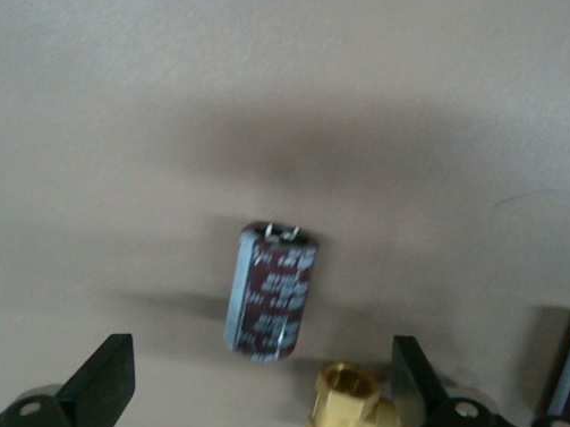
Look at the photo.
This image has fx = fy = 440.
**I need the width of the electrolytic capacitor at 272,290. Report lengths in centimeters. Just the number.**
2.8

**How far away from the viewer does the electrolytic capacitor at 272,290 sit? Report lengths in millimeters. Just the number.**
160

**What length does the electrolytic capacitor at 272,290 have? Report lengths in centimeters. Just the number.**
5.2

